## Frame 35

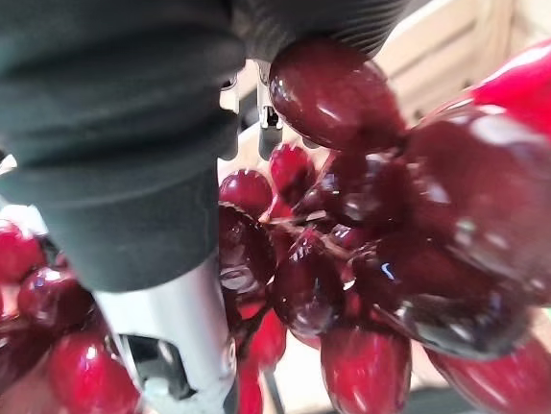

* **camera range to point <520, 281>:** 70 mm.
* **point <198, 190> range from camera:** 64 mm.
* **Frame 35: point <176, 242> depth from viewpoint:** 62 mm.
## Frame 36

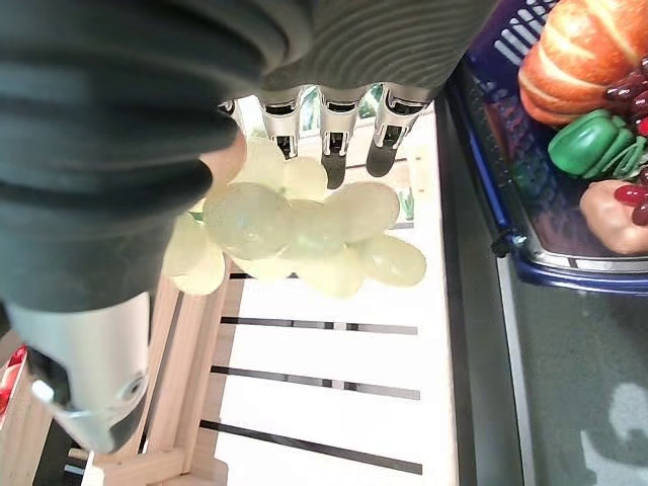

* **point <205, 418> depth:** 459 mm.
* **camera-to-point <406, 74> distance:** 89 mm.
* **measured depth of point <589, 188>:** 393 mm.
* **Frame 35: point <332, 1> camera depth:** 74 mm.
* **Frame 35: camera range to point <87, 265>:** 62 mm.
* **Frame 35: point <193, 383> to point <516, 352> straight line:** 77 mm.
